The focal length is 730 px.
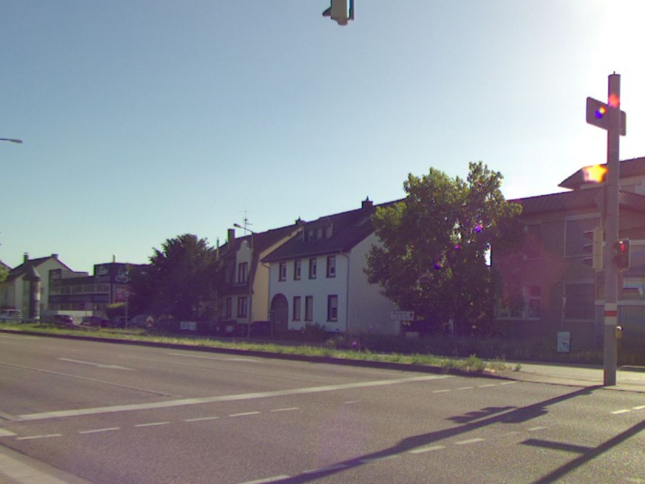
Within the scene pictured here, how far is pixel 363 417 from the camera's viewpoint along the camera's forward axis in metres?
9.69

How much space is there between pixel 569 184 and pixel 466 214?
13.6 m

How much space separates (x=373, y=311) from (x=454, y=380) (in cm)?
3798

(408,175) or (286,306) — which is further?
(286,306)

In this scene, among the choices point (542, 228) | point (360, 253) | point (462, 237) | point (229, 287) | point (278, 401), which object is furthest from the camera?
point (229, 287)

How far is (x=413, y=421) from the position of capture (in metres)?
9.37

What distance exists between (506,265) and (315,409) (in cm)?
3314

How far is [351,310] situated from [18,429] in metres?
42.9

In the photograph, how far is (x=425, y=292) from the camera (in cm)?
4400

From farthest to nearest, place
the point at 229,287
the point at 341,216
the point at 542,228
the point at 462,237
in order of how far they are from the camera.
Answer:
the point at 229,287
the point at 341,216
the point at 542,228
the point at 462,237

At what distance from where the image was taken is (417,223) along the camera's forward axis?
4257 centimetres

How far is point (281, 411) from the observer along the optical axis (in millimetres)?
10295

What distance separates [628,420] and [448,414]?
2.41 metres

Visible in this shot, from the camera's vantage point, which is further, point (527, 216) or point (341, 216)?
point (341, 216)

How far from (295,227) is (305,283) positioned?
1258 cm

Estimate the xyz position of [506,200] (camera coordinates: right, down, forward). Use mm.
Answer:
(11091, -2391, 43657)

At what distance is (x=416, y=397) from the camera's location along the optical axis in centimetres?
1194

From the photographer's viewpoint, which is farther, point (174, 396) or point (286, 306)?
point (286, 306)

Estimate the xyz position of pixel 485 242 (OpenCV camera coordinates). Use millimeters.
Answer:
(9111, 10, 40578)

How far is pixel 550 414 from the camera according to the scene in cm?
991

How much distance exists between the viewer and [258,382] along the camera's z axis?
14301 millimetres

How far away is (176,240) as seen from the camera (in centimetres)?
7334

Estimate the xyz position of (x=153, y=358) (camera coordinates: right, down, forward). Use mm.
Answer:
(-4628, 3109, 20538)
